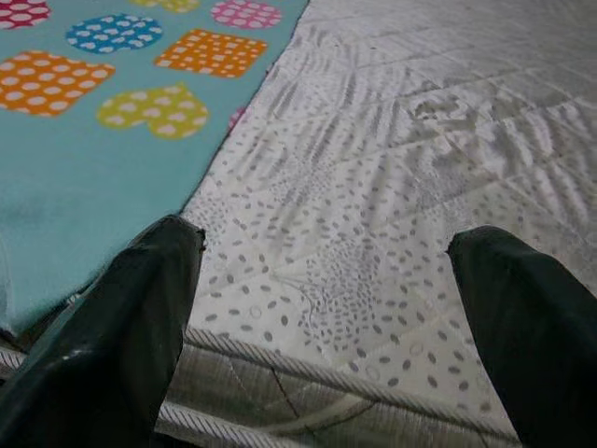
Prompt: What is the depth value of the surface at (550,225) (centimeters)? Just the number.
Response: 39.5

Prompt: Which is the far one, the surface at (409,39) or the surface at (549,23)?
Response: surface at (549,23)

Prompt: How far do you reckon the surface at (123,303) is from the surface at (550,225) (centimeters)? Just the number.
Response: 44.3

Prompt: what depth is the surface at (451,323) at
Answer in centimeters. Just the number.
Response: 30.6

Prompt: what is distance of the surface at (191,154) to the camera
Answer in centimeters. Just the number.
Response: 41.1

